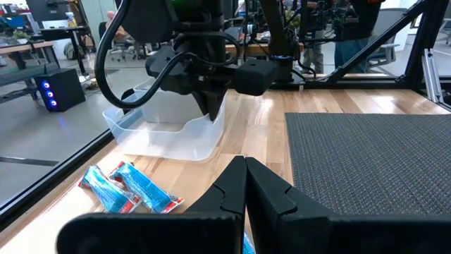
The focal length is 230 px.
Query: Forward gap along the approach axis between gripper tips and the blue wrapper at 160,202?
Result: About 15.4 cm, forward only.
Query: Checking alignment with the blue wrapper at 160,202: does the arm go left or right?
Result: Left, that's it.
Query: Homework: given the wrist camera view, must the robot's hand move up or down to point directly at the blue wrapper at 160,202?
Result: That's a move down.
